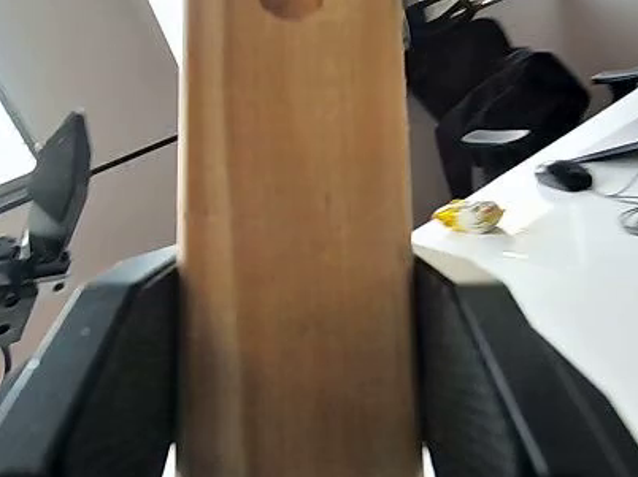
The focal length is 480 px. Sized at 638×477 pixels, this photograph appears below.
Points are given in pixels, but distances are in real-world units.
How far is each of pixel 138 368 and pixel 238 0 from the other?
6.3 cm

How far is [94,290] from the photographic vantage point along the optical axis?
2.83 inches

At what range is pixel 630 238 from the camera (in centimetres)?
61.7

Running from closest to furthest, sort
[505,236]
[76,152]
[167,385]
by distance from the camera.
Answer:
1. [167,385]
2. [76,152]
3. [505,236]

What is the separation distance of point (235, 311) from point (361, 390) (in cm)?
2.5

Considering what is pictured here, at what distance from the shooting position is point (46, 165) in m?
0.220

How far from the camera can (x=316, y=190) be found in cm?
8.1

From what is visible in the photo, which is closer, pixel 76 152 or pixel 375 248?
pixel 375 248

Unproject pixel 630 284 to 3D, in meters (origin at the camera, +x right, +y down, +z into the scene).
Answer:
(0.346, 0.051, 0.543)

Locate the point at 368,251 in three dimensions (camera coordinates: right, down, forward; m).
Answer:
(0.008, 0.002, 0.082)

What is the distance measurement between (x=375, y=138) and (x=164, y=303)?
0.148 feet

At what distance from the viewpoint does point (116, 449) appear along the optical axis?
0.064 metres

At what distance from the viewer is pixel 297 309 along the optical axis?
8.0 centimetres

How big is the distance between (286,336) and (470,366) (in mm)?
30

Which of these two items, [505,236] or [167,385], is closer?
[167,385]

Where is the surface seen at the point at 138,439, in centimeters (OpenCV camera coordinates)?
(-2.6, 2.9, 6.9)

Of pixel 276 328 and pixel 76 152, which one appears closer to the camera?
pixel 276 328

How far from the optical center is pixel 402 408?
0.081 m

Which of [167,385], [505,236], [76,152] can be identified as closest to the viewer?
[167,385]

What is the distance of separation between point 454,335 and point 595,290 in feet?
1.867

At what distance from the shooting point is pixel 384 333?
0.266 ft

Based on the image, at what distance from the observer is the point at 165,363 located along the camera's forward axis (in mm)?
78
